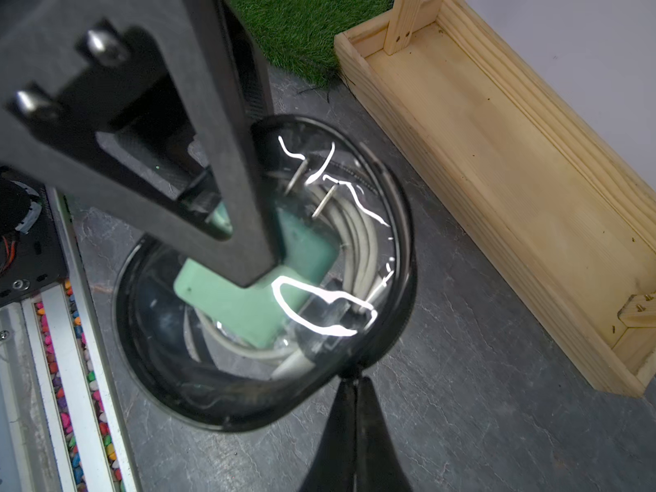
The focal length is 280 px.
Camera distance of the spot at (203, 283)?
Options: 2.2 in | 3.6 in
3.6 in
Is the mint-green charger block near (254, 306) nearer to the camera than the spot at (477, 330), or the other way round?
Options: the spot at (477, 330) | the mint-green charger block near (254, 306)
the mint-green charger block near (254, 306)
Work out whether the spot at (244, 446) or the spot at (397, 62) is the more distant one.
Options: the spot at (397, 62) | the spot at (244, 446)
the spot at (397, 62)
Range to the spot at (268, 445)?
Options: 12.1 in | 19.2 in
12.1 in
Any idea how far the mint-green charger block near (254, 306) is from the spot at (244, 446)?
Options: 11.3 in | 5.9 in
11.3 in
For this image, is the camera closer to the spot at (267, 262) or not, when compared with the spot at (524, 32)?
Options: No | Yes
Yes
